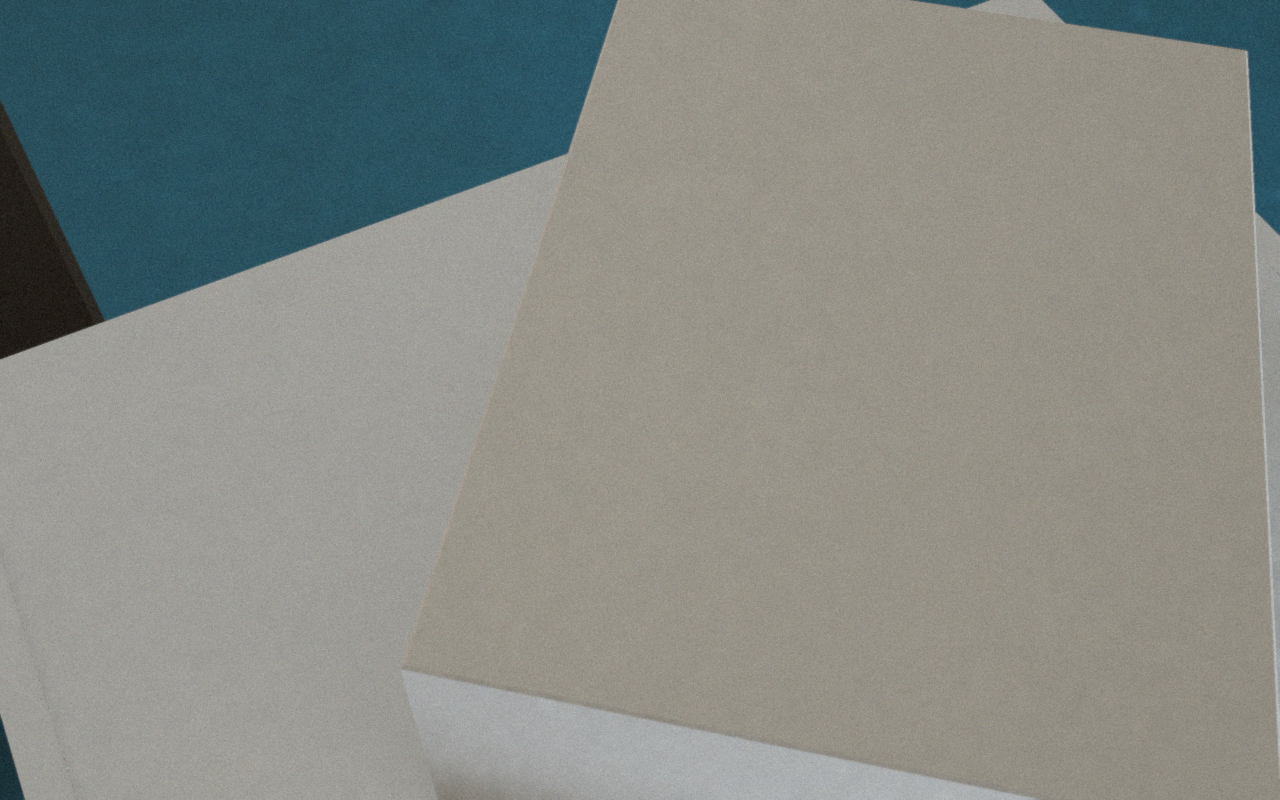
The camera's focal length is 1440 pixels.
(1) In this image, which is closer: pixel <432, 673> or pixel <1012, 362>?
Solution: Pixel <432, 673> is closest.
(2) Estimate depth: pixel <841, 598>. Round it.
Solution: It's about 0.29 m away.
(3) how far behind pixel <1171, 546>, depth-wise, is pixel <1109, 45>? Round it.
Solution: It's 0.09 m deeper.
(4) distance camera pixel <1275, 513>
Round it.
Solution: 0.40 m.
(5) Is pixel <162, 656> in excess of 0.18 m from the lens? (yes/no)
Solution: Yes.
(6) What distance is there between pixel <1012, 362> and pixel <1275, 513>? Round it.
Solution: Around 0.12 m.
